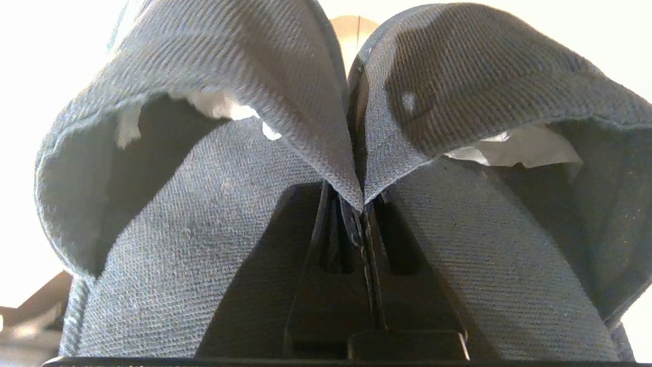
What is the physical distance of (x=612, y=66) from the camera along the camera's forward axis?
1.276ft

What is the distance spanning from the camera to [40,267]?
533mm

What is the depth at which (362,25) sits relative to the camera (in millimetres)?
397

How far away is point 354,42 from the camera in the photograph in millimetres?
402

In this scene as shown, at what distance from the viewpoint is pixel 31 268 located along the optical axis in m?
0.535
